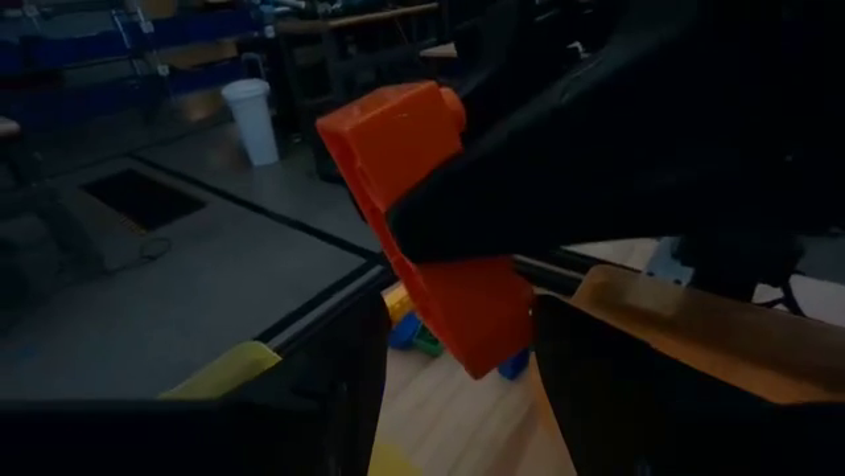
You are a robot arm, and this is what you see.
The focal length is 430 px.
[request] With depth held fixed, what translation aligns the gripper with the brick near (395, 146) in cm? Round it. Return JSON. Positive means right and down.
[reply] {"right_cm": -2, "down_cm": -4}
[request] Please report the distance between the lens and the brick near (395, 146). Give it in cm. Round it. Return JSON.
[reply] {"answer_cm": 9}
